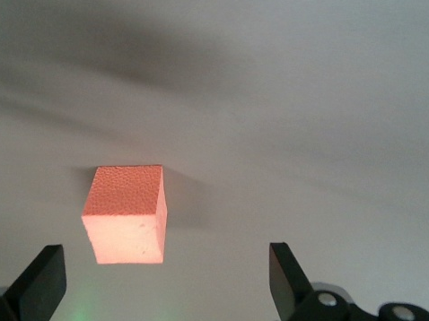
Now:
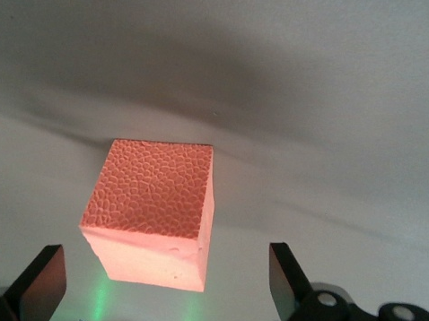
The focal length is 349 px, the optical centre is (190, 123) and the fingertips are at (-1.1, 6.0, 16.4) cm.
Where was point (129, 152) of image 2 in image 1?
[109, 173]
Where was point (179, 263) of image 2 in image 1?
[145, 237]
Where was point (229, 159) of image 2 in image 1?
[175, 174]
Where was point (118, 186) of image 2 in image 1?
[104, 192]
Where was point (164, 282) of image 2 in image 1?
[136, 259]
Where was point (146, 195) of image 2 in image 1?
[122, 196]
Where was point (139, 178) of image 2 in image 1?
[117, 187]
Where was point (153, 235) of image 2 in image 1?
[128, 216]
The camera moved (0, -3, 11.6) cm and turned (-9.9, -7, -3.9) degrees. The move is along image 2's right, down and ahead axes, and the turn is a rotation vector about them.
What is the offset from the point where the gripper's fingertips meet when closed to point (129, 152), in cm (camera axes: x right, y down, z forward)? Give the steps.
In image 1: (109, 173)
Lens distortion: small
Corrected for the turn = (109, 173) rotated by (9.9, 7, 3.9) degrees = (152, 108)
Shift in y = 108 − 152 = -44 px
Pixels from centre = 108 − 123 = -15 px
Depth = (focal length × move down − pixels from centre × move ahead) ÷ shift = (349 × (-3) − (-15) × 11.6) ÷ (-44) = (-1047 − (-174)) ÷ (-44) = -873 ÷ (-44) = 19.8 cm
Right of the camera = (x − centre x) × depth ÷ focal length = (129 − 190) × 19.8 ÷ 349 = -3.5 cm
Down from the camera = (y − centre y) × depth ÷ focal length = (152 − 123) × 19.8 ÷ 349 = 1.6 cm
From the fingertips = (right, down, depth) − fingertips = (-3.5, 1.6, 19.8) − (-1.1, 6.0, 16.4) = (-2.4, -4.4, 3.4) cm
Would closing now pinch that exact spot? no
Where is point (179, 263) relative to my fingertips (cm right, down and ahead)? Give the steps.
In image 1: (145, 237)
Lens distortion: small
Corrected for the turn = (145, 237) rotated by (9.9, 7, 3.9) degrees = (184, 171)
Shift in y = 171 − 263 = -92 px
Pixels from centre = 171 − 123 = 48 px
Depth = (focal length × move down − pixels from centre × move ahead) ÷ shift = (349 × (-3) − 48 × 11.6) ÷ (-92) = (-1047 − 556.8) ÷ (-92) = -1603.8 ÷ (-92) = 17.4 cm
Right of the camera = (x − centre x) × depth ÷ focal length = (179 − 190) × 17.4 ÷ 349 = -0.5 cm
Down from the camera = (y − centre y) × depth ÷ focal length = (263 − 123) × 17.4 ÷ 349 = 7.0 cm
From the fingertips = (right, down, depth) − fingertips = (-0.5, 7.0, 17.4) − (-1.1, 6.0, 16.4) = (0.6, 1.0, 1.0) cm
Would closing now pinch that exact spot? maybe
